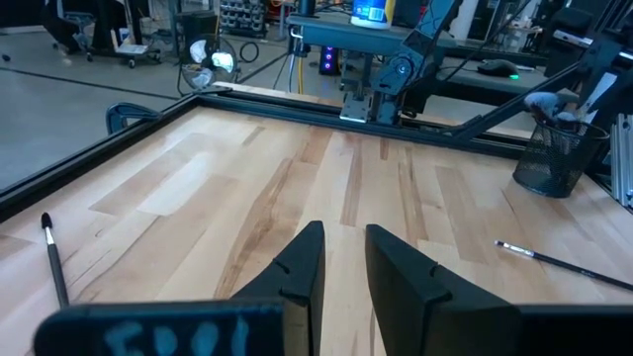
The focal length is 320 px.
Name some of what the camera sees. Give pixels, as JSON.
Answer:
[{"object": "black mesh cup", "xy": [552, 153]}]

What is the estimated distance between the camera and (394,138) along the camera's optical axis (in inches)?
23.39

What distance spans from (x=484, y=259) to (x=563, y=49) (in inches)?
12.59

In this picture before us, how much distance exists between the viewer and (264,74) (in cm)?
357.6

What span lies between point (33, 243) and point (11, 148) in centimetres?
231.5

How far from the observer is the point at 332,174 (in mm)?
458

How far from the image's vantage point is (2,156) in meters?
1.845

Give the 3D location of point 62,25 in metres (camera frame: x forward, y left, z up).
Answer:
(3.472, 2.811, 1.705)

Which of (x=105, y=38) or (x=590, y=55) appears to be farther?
(x=105, y=38)

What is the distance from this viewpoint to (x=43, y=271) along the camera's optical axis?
0.265 m

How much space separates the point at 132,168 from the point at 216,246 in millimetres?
192

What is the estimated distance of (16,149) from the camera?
6.312 feet

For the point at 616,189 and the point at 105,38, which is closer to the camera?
the point at 616,189

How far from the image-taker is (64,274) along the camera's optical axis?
0.265 metres

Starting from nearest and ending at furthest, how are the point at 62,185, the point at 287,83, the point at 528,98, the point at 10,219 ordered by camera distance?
the point at 10,219
the point at 62,185
the point at 528,98
the point at 287,83

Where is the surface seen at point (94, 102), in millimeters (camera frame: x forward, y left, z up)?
(2684, 1904, 665)

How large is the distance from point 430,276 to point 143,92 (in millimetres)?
3467

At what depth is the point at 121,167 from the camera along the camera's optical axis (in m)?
0.413
